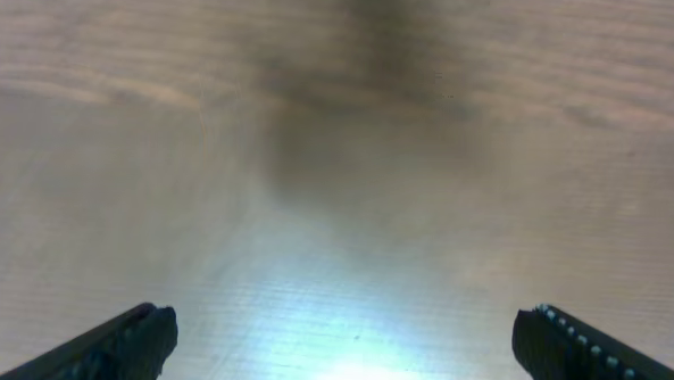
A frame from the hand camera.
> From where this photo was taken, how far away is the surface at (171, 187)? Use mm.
240
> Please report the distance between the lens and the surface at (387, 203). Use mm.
240
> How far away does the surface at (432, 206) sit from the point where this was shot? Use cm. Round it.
24
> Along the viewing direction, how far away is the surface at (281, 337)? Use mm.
236
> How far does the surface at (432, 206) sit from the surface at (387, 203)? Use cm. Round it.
3
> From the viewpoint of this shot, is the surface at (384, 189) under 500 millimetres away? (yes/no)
yes
